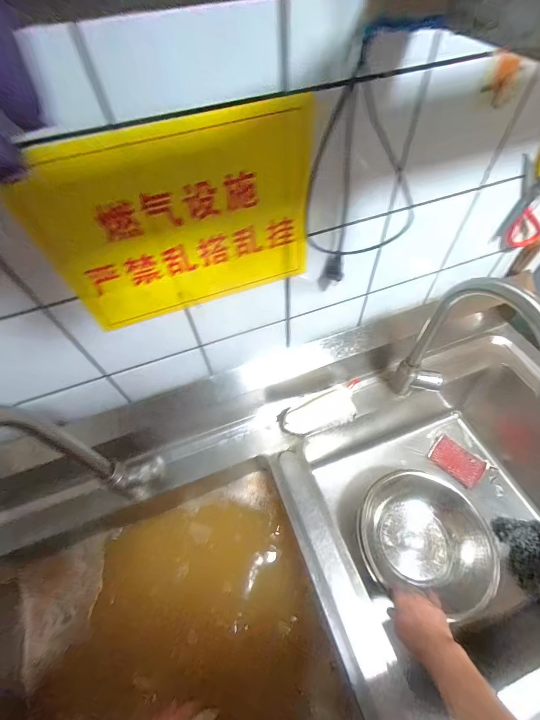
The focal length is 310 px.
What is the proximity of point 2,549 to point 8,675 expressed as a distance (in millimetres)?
185

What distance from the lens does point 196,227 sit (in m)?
0.348

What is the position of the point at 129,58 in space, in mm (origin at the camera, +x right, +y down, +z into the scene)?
(-108, -231, 238)

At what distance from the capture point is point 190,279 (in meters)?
0.393

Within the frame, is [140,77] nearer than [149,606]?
Yes

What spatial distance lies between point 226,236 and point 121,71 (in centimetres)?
16.2

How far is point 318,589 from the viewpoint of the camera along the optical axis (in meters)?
0.467

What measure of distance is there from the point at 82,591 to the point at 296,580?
0.382 m

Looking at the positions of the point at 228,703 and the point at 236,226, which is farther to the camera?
the point at 228,703

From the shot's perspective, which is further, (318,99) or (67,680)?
(67,680)

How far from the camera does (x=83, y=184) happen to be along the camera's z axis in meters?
0.268

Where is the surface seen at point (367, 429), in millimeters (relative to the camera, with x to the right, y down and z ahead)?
(246, 175, 786)

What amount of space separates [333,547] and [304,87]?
592 mm

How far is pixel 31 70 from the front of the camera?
0.197 meters

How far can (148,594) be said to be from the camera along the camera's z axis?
1.881 feet

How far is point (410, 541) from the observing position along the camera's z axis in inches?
26.83

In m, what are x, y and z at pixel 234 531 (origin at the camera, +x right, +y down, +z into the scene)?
(-0.072, 0.342, 0.620)

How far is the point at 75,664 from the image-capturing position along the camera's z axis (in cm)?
51.5

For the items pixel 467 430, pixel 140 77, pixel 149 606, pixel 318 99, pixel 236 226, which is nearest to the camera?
pixel 140 77

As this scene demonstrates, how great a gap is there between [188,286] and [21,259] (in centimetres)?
18.2

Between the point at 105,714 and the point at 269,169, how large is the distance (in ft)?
2.647

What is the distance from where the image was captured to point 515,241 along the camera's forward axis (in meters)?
0.571

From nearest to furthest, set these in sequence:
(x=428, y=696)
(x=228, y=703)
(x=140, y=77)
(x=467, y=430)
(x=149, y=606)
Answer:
1. (x=140, y=77)
2. (x=428, y=696)
3. (x=228, y=703)
4. (x=149, y=606)
5. (x=467, y=430)
